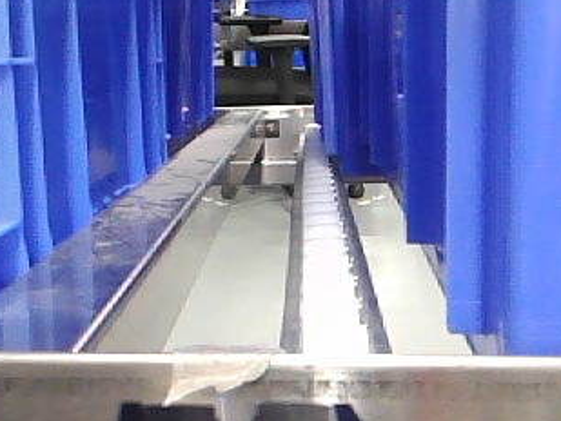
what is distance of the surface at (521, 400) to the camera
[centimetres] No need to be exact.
About 21 cm.
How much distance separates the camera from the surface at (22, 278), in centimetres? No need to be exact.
Somewhere near 32 cm.
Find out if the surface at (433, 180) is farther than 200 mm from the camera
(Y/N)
Y
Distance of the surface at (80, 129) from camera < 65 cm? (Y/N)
Y
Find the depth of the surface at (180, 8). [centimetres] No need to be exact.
Roughly 78 cm.
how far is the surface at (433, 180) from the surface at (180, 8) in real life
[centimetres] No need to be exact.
I'd say 49 cm.
